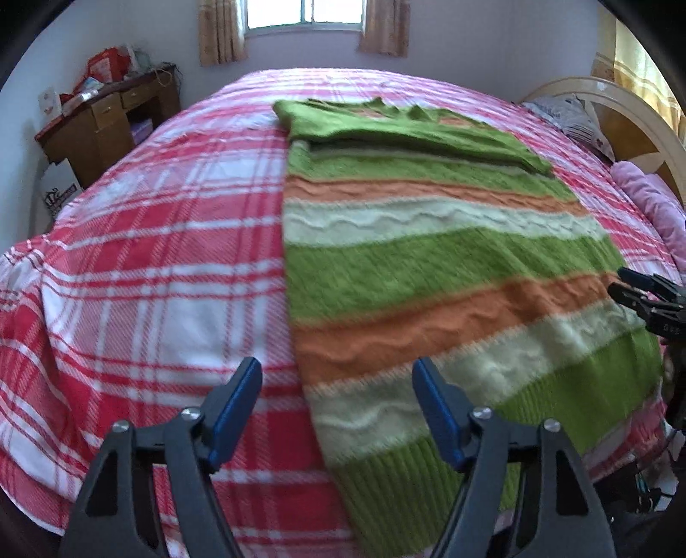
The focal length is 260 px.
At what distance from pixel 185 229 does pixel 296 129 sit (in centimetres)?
15.4

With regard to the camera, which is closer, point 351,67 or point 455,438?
point 455,438

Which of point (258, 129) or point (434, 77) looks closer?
point (258, 129)

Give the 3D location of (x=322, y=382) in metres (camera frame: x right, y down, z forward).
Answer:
(-0.006, 0.042, 0.118)

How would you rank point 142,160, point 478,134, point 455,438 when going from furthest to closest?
point 478,134, point 142,160, point 455,438

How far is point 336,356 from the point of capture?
0.404 feet

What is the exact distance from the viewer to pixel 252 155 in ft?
0.751

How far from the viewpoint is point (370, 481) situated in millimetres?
97

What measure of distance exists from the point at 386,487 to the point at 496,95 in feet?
8.623

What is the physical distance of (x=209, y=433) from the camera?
2.63 inches

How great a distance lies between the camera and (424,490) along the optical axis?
93 mm

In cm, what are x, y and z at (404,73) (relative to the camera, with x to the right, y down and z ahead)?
(54.0, -171.4, 147.3)

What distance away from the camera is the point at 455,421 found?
0.231 feet

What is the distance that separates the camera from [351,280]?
14.3 cm

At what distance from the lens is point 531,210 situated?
0.647 ft

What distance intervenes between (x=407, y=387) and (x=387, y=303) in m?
0.045

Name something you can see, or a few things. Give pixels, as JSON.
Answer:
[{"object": "headboard", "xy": [621, 125]}, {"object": "wooden desk", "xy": [102, 125]}]

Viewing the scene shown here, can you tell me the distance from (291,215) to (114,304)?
0.141 m
